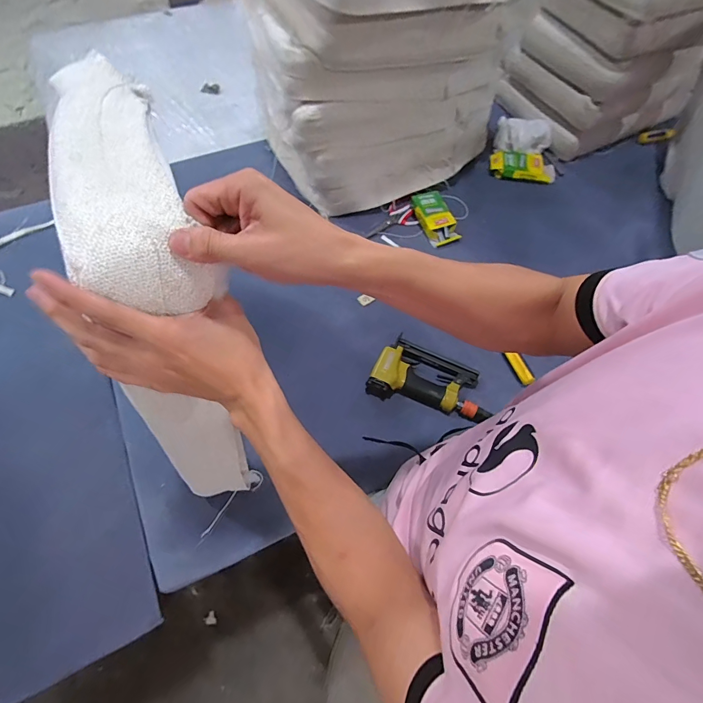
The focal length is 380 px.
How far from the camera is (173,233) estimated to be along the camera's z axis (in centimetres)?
26.5

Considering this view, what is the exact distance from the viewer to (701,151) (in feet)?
3.085

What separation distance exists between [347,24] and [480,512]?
778mm

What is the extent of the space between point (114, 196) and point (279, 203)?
0.411 ft

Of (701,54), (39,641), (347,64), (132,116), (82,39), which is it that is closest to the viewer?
(132,116)

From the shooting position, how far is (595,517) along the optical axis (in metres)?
0.189

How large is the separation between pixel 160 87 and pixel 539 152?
1329 millimetres

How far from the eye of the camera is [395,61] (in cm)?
72.4

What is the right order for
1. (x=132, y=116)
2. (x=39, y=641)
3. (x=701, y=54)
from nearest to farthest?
(x=132, y=116)
(x=39, y=641)
(x=701, y=54)

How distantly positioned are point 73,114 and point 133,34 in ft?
5.316

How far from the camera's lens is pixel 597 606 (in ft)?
0.546

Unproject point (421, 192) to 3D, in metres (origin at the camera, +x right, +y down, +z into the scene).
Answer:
(0.181, -0.409, 0.977)

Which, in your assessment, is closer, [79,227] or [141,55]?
[79,227]

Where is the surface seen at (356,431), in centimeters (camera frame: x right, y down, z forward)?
(1.0, 15.0, 71.5)

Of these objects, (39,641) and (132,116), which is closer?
(132,116)

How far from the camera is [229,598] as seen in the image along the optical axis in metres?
1.199

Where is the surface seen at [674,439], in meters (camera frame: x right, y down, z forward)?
(0.157, 0.043, 0.185)

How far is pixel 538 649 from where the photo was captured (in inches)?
6.71

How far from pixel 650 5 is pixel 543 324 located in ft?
3.073

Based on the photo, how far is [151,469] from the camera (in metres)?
0.680

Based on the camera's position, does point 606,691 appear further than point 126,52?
No

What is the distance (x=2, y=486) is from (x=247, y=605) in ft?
2.737

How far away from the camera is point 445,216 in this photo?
931 mm
